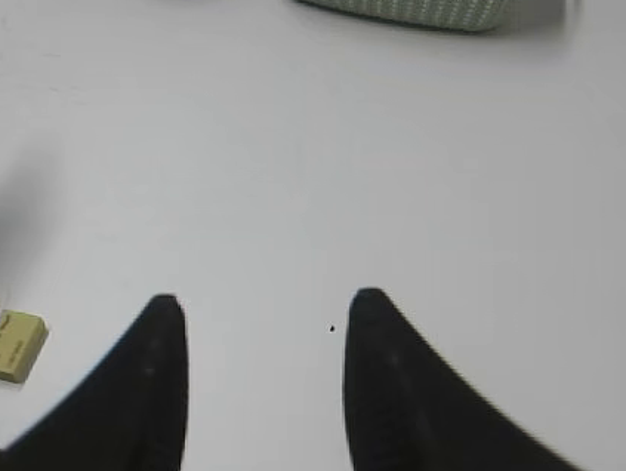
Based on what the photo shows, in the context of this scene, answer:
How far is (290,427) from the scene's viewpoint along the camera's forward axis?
0.338 meters

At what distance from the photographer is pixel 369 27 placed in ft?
1.638

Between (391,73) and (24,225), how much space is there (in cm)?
24.7

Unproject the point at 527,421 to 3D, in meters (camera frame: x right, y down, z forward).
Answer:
(0.098, 0.085, 0.345)

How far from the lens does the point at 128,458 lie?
75mm

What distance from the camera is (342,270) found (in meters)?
0.387

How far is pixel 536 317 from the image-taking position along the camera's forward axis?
376 millimetres

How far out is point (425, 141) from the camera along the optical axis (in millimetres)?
441

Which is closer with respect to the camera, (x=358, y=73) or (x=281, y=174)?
(x=281, y=174)

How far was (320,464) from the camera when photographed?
1.079 feet

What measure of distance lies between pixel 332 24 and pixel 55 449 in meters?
0.459

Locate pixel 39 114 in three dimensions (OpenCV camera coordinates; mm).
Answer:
(-170, -75, 441)

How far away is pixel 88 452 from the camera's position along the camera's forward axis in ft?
0.244

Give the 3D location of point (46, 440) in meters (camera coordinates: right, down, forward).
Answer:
(-0.028, 0.022, 0.077)

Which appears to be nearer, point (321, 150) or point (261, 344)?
point (261, 344)

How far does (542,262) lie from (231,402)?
0.180 meters

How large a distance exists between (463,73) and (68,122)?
10.02 inches

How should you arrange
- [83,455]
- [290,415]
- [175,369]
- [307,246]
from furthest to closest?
[307,246] > [290,415] > [175,369] > [83,455]

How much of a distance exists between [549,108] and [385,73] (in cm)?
10.5

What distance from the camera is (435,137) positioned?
0.444m

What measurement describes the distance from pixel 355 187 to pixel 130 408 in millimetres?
342

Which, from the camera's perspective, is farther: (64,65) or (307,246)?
(64,65)

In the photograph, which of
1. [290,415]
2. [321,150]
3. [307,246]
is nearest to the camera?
[290,415]
